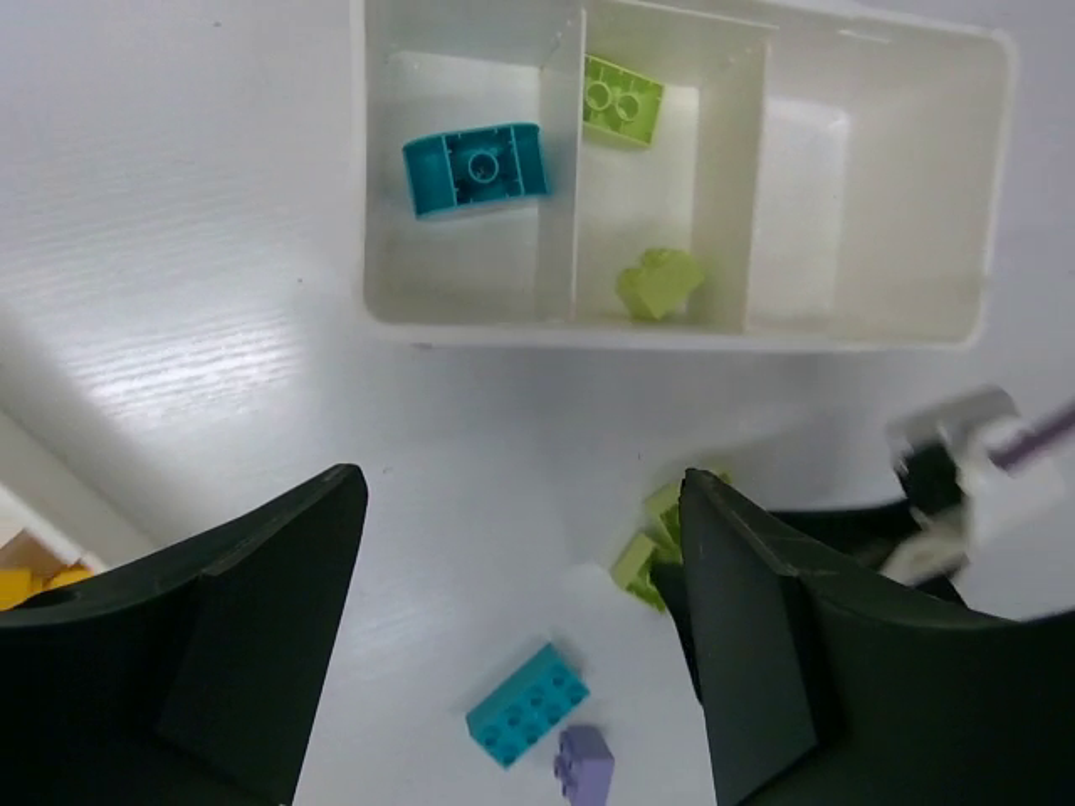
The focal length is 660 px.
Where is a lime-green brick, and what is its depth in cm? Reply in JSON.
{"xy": [622, 101], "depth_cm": 31.6}
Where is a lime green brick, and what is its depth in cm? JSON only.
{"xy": [655, 286], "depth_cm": 32.4}
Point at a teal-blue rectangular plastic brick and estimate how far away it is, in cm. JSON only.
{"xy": [543, 692], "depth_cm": 36.1}
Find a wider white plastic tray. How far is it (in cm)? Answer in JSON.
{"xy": [823, 160], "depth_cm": 37.5}
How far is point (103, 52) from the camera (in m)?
0.279
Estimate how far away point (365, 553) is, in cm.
34.3
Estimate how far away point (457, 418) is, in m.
0.344
